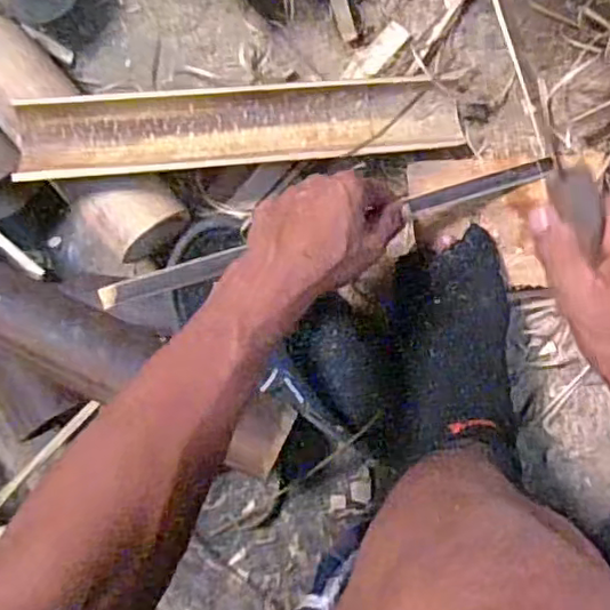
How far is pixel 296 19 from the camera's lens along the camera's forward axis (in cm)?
60.9

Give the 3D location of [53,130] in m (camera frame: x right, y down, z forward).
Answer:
(-0.205, -0.148, 0.587)

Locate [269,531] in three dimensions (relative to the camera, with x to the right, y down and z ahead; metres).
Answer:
(-0.028, 0.205, 0.658)

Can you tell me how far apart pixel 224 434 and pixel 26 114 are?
1.120ft

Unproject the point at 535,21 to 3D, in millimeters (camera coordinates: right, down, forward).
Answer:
(207, -256, 560)

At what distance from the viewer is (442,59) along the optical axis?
58.2 cm

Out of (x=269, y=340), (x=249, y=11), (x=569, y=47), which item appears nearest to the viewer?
(x=269, y=340)

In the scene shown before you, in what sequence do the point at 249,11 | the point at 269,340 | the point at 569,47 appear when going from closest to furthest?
the point at 269,340, the point at 569,47, the point at 249,11

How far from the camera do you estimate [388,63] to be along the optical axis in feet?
1.941

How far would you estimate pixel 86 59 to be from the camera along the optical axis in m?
0.658

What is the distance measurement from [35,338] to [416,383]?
313mm

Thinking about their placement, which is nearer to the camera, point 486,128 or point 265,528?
point 486,128

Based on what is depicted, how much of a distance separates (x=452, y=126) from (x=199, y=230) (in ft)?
0.792

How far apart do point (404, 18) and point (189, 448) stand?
16.92 inches

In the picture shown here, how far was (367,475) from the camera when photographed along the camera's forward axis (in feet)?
2.006

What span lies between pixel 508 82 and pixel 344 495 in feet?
1.315

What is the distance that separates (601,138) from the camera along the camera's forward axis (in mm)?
561

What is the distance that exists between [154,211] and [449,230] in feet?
0.840

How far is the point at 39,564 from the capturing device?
1.080 feet

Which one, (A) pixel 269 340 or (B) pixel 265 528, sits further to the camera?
(B) pixel 265 528

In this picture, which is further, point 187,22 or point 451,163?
point 187,22

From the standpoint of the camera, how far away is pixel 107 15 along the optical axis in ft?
2.123

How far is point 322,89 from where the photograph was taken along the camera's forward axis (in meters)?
0.584
